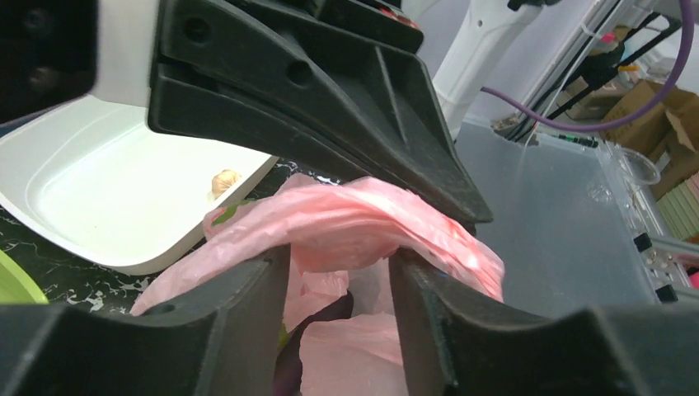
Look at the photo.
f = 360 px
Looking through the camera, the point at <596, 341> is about 1.3 in away.
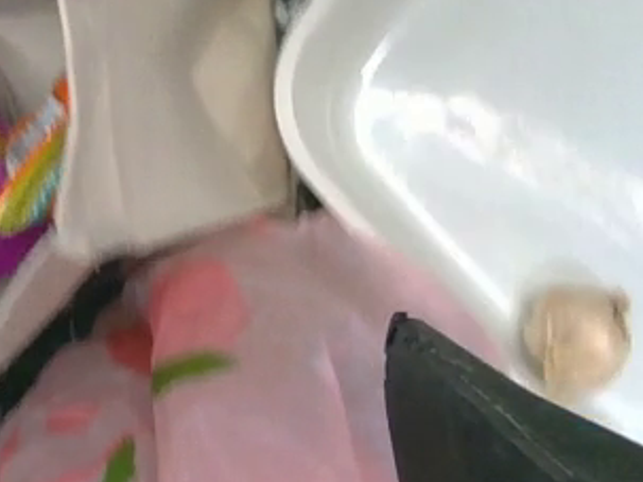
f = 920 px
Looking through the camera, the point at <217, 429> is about 12.1 in away.
